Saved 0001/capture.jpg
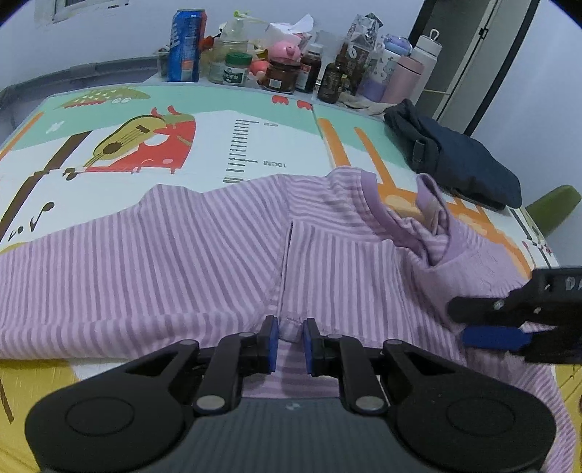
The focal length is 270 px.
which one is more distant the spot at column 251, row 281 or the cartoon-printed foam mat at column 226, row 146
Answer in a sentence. The cartoon-printed foam mat at column 226, row 146 lies farther out.
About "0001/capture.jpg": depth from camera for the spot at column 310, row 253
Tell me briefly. Approximately 22.0 cm.
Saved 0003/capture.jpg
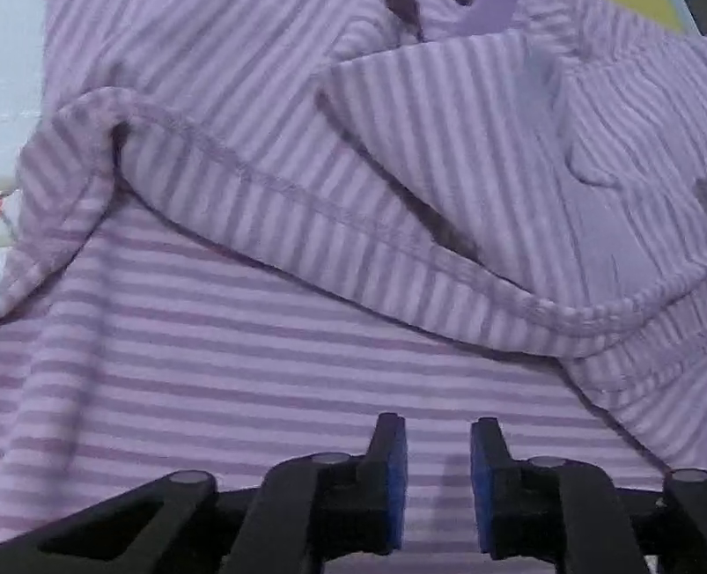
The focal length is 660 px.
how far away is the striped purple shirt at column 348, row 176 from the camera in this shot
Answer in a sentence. The striped purple shirt at column 348, row 176 sits about 21.7 cm away.
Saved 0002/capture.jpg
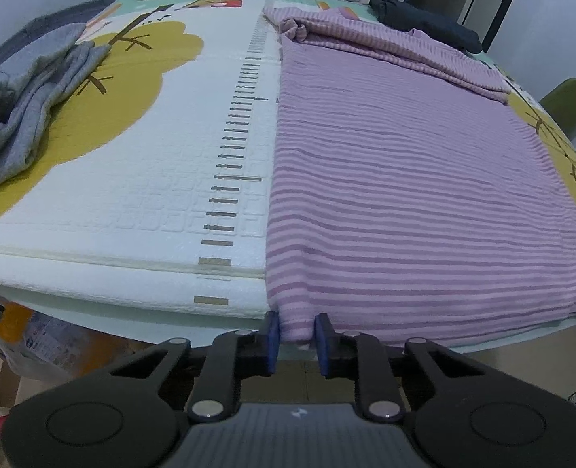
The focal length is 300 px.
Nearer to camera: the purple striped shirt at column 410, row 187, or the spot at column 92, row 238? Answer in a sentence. That would be the spot at column 92, row 238.
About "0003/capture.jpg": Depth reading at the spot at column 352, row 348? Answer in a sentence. I'd estimate 20.7 cm.
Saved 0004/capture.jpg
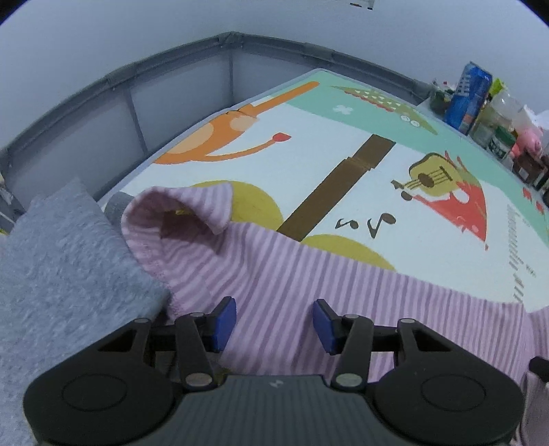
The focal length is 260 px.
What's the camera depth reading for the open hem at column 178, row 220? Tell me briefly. Maybe 18.7 cm.
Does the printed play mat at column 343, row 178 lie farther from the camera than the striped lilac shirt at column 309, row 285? yes
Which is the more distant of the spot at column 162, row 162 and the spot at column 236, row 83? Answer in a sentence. My answer is the spot at column 236, row 83.
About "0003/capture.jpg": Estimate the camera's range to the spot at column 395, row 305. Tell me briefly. Around 21.0 cm.
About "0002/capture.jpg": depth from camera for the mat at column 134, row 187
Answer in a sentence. Its depth is about 19.8 cm.
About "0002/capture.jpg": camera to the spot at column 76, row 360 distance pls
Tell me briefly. Estimated at 42.8 cm.
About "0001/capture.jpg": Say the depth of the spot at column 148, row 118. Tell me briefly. 32.8 cm or so.
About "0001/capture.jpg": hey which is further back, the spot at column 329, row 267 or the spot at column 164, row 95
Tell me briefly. Looks like the spot at column 164, row 95.
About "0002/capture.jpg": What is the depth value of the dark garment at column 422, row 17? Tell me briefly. Roughly 55.3 cm.
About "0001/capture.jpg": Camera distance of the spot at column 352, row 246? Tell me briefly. Close to 23.3 cm.
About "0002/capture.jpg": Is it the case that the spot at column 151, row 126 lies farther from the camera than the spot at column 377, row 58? no
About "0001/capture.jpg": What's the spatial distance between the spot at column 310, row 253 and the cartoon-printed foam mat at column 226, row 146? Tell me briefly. Estimated: 19.5 cm.
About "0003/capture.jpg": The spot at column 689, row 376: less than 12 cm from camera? no
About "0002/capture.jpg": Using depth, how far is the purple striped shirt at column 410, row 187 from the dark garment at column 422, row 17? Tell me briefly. approx 64.6 cm
